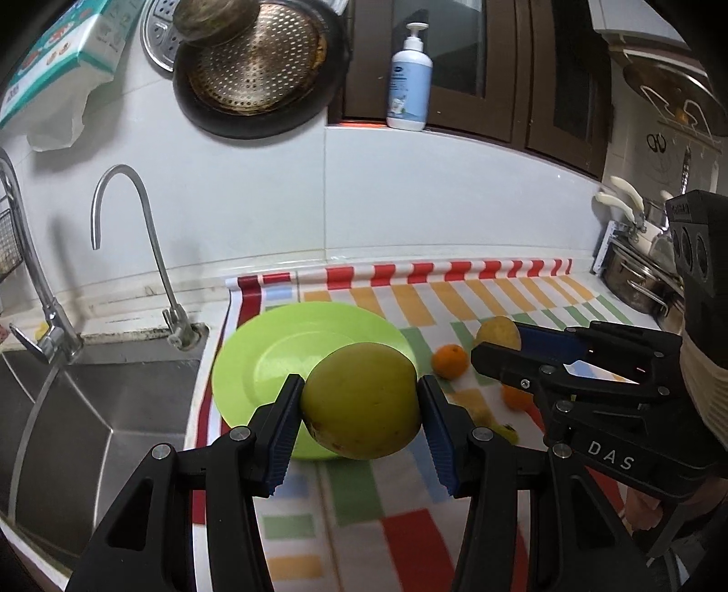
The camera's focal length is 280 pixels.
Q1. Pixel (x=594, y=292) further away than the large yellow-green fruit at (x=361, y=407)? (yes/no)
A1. yes

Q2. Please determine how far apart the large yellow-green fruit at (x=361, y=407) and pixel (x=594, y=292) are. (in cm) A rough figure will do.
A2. about 65 cm

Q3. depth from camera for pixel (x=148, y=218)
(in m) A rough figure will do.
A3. about 0.24 m

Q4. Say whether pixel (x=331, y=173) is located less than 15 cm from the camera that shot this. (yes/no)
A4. no

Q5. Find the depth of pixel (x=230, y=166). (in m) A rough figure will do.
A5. about 0.31 m

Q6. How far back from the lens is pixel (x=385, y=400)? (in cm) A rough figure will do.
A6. about 9 cm

